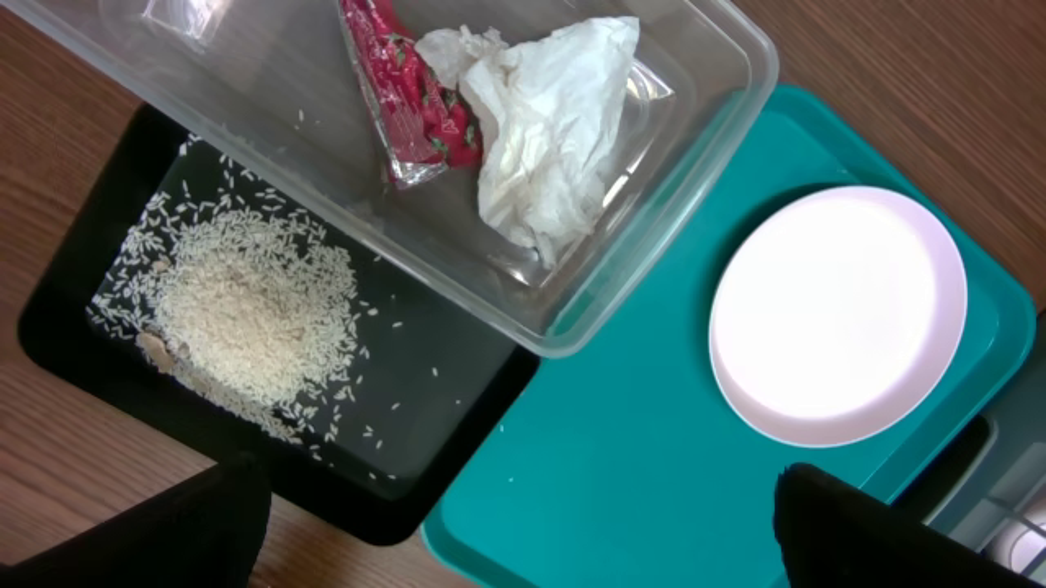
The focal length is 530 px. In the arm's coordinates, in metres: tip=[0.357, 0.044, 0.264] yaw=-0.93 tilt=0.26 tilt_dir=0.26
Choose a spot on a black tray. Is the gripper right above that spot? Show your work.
Black tray: pixel (379, 513)
Spot straight below the gripper: (483, 262)
Gap right in the image ≈ -0.077 m
Gap up in the image ≈ -0.185 m
Image right, in the arm's axes = (cos(yaw), sin(yaw)) = (cos(-0.93), sin(-0.93)) = (0.598, -0.802)
Image up, in the arm's axes = (-sin(yaw), cos(yaw)) = (0.802, 0.598)
Move = gap right · image right + gap up · image up = -0.077 · (0.598, -0.802) + (-0.185) · (0.802, 0.598) = (-0.194, -0.049) m
New position = tip + move = (0.357, 0.044) + (-0.194, -0.049) = (0.163, -0.005) m
Length of the move = √((-0.194)² + (-0.049)²) = 0.200 m
Lined up (within 0.02 m)? 0.200 ≥ 0.02, so no
